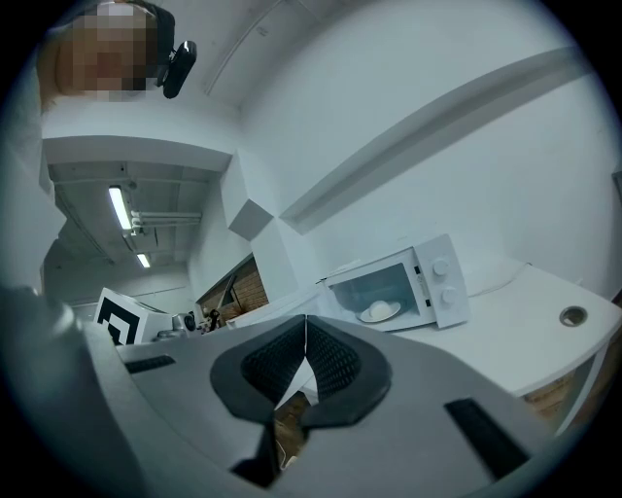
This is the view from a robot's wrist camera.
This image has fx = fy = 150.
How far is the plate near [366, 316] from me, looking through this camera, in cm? 50.0
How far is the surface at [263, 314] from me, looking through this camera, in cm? 33.1
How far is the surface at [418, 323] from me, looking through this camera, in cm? 35.1
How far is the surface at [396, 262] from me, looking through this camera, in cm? 38.9
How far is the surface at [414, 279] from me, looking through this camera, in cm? 35.9
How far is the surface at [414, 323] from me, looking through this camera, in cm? 35.9
